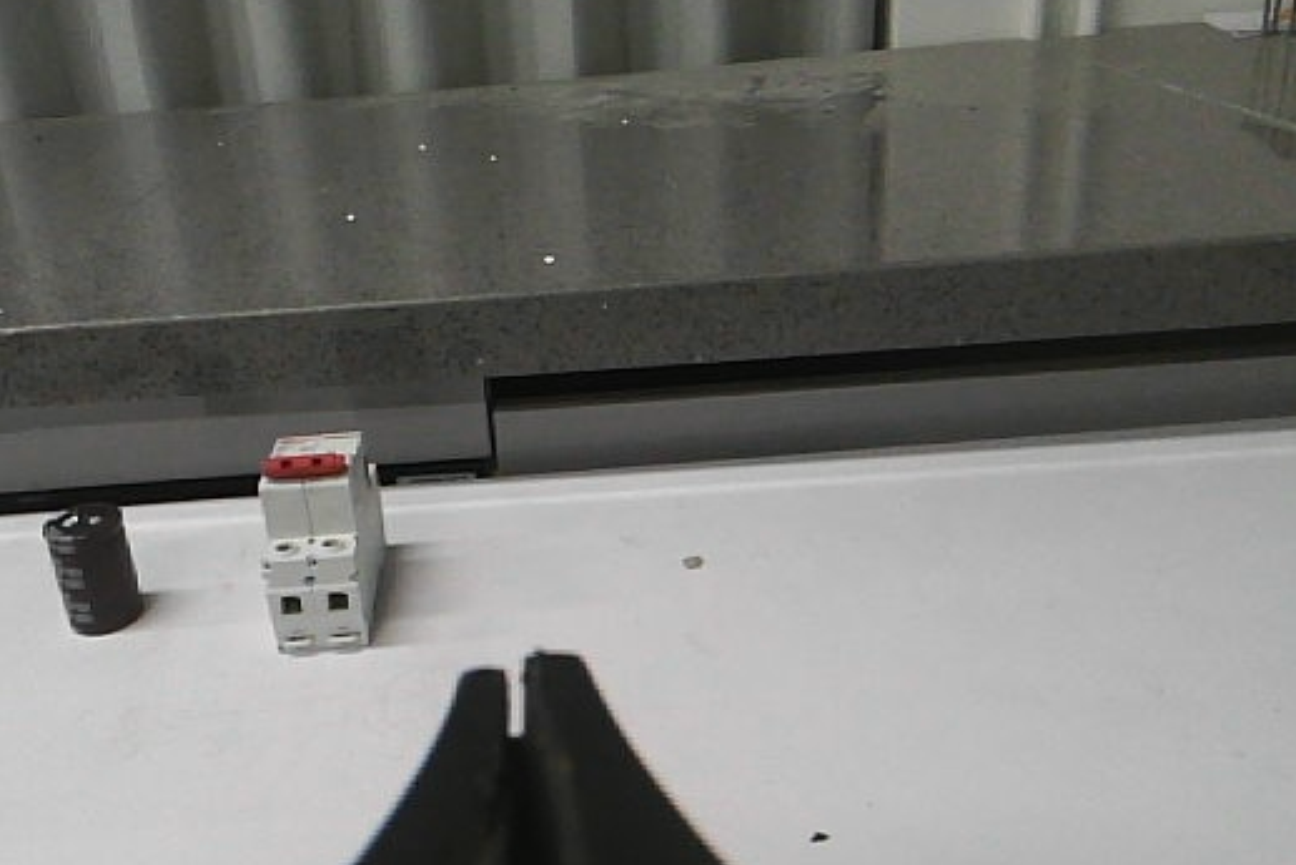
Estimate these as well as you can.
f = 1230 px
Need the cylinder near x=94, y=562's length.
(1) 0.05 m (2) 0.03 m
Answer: (1) 0.05 m
